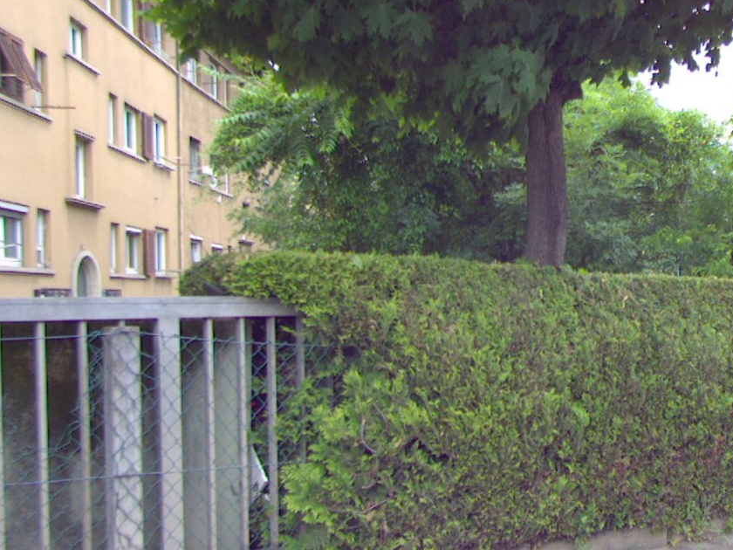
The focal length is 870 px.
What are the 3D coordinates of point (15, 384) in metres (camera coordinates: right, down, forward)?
(-1.23, 0.38, 3.26)

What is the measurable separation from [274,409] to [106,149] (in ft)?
61.2

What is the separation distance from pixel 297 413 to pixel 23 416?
1.05 metres

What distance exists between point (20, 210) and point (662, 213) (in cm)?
1188

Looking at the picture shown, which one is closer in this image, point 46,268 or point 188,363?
point 188,363

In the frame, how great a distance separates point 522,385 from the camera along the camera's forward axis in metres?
4.11

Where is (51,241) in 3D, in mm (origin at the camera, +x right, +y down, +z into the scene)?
(-6174, -610, 18448)

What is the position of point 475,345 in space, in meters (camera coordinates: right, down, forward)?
(0.51, 0.31, 3.98)

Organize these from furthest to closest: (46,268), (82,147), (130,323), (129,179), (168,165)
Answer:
(168,165) → (129,179) → (82,147) → (46,268) → (130,323)

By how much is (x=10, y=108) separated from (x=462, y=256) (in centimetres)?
1457

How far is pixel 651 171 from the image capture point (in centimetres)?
1175

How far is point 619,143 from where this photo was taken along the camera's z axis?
11.0m

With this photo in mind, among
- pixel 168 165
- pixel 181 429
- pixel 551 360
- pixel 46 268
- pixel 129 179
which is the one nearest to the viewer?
pixel 181 429

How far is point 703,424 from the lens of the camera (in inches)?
198

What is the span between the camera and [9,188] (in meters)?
16.7

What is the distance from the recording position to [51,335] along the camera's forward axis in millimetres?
3165

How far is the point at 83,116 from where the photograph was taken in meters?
20.0

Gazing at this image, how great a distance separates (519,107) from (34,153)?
51.0 feet

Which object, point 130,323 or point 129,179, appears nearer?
point 130,323

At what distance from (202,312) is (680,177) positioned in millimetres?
10561

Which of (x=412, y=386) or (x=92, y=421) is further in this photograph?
(x=412, y=386)

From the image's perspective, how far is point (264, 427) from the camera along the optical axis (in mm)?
3827

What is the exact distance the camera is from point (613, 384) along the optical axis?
4.51m
